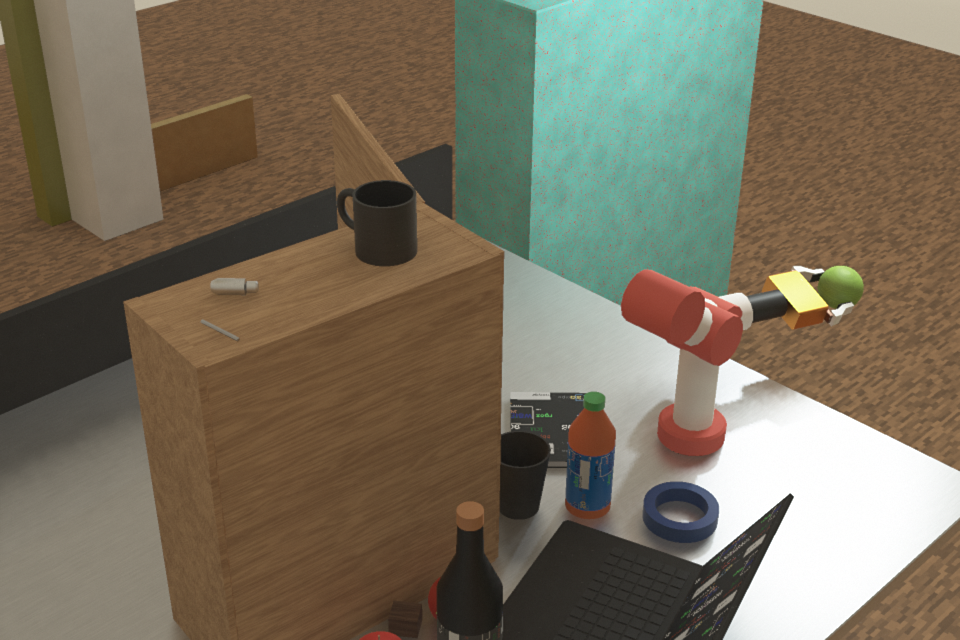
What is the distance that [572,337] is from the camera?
2.295 metres

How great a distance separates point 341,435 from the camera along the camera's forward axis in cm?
151.0

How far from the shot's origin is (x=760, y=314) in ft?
7.032

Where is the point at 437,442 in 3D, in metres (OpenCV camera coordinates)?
(-0.053, 0.152, 1.622)

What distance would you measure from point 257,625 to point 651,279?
0.707m

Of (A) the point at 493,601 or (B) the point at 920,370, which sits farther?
(B) the point at 920,370

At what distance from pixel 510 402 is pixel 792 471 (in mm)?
457

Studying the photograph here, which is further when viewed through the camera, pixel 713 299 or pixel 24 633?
pixel 713 299

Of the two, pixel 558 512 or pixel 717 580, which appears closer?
pixel 717 580

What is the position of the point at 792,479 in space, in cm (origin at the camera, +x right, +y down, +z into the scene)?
(46.7, 23.9, 196.0)

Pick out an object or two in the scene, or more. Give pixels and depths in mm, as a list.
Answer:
- plug (234,286): 1455 mm
- mug (382,225): 1497 mm

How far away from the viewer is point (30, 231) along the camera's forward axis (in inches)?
171.92

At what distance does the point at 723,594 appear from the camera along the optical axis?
5.107ft

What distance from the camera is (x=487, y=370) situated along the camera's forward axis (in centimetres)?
162.4

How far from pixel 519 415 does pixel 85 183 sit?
262.6 centimetres

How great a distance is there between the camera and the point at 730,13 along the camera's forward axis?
9.792 ft

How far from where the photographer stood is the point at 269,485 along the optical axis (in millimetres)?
1470

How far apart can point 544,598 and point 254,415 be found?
52.3cm
